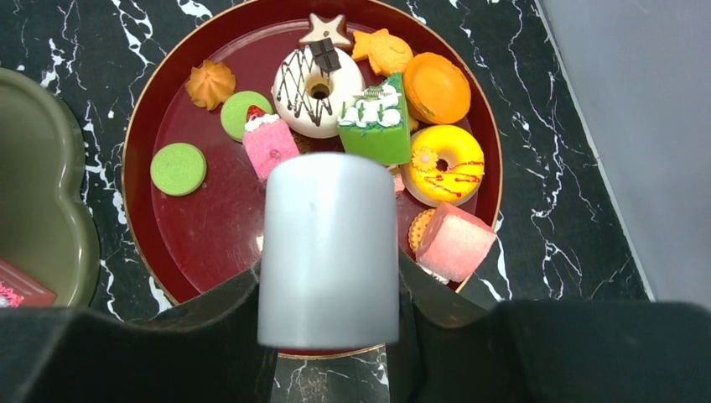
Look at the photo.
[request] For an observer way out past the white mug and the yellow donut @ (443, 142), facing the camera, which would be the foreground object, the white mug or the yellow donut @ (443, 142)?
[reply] the yellow donut
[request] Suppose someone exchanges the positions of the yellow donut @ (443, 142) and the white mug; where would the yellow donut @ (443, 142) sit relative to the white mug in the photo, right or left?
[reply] left
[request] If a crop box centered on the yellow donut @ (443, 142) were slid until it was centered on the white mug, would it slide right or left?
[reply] left
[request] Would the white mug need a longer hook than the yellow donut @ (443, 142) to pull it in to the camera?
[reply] no
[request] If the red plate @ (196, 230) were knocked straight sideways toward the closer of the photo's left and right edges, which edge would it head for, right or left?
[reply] left
